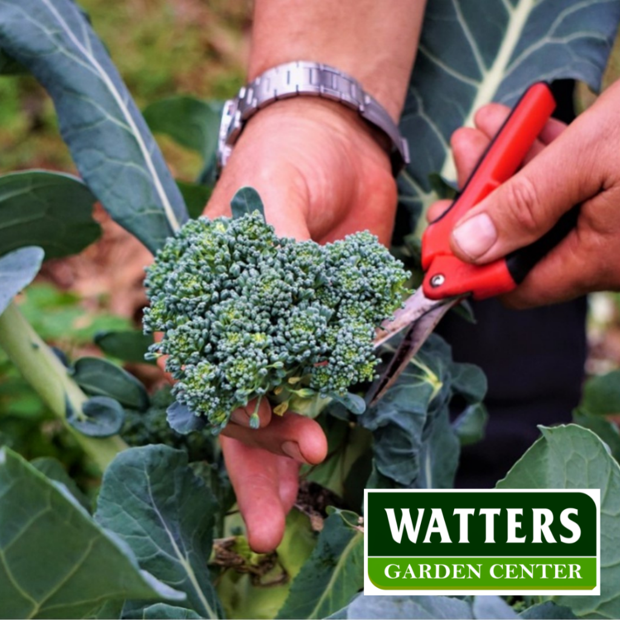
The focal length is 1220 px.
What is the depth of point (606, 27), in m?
0.619
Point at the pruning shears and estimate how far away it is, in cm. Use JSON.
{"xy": [456, 271], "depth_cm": 55.5}
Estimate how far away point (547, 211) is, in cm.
55.3
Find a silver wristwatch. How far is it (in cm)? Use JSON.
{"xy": [310, 86], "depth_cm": 58.8}
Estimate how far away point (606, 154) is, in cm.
54.3
